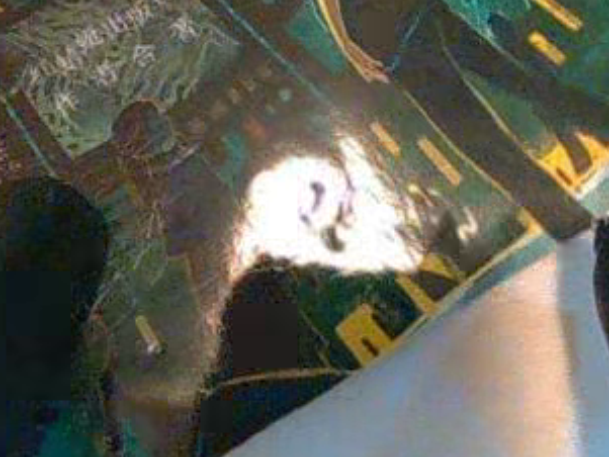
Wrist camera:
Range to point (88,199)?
about 4.4 in

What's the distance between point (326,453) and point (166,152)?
about 1.8 in

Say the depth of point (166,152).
about 4.4 in

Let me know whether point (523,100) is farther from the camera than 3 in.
yes

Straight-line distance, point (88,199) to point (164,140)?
about 0.5 in

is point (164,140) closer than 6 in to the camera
yes

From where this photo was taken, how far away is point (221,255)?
about 4.3 in

